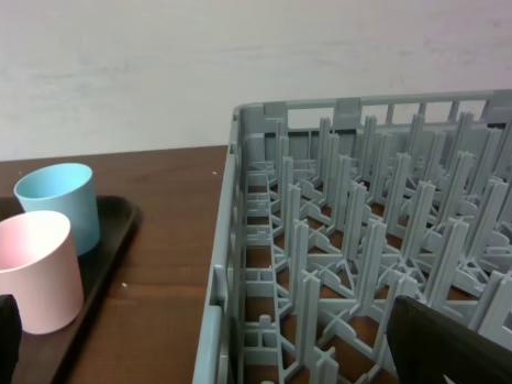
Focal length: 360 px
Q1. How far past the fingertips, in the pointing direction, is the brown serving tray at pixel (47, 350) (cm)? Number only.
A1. 13.7

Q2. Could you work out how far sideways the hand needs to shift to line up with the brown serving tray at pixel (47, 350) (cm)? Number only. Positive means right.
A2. -13.1

